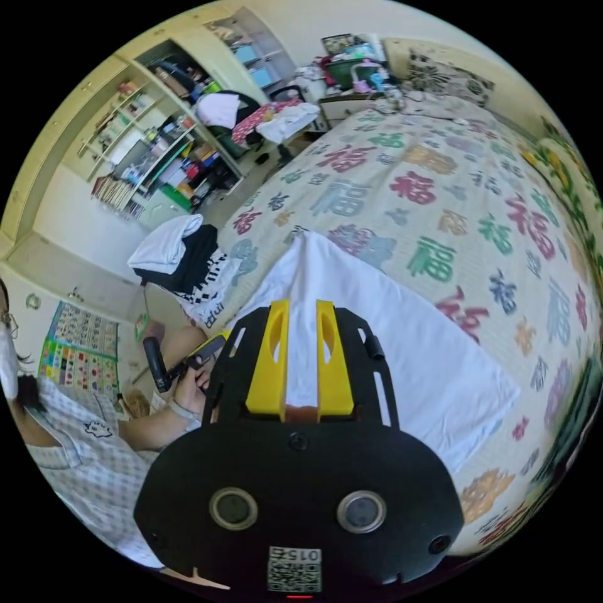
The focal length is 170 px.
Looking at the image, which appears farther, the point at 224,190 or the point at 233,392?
the point at 224,190

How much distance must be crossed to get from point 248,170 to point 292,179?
186.4cm

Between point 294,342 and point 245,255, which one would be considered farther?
point 245,255

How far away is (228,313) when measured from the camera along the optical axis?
48.4 centimetres

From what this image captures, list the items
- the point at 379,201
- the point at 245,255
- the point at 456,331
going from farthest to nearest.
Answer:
the point at 245,255
the point at 379,201
the point at 456,331

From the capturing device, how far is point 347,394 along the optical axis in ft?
0.206

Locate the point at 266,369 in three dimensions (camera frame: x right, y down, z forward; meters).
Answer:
(-0.015, 0.028, 0.073)

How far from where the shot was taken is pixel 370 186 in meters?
0.427

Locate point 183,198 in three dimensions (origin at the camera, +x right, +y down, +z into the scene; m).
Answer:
(-1.466, -1.334, 1.690)

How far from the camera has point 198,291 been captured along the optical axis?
0.460 meters

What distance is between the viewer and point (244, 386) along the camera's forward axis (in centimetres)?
6.5

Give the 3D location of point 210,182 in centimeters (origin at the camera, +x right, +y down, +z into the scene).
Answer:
(-120.9, -164.0, 184.3)

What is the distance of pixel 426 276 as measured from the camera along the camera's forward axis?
303mm

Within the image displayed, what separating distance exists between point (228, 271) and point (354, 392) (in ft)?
1.734

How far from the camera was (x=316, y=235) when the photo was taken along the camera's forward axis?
0.440 metres

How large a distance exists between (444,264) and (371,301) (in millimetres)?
183

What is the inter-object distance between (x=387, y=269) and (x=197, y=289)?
0.497 meters

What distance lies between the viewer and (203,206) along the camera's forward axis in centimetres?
206.1

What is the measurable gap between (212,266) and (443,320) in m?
0.594

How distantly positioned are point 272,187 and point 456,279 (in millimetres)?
690

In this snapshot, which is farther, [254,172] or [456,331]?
[254,172]

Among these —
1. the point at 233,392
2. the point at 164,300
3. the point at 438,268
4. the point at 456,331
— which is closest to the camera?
the point at 233,392

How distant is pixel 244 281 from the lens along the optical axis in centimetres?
49.9
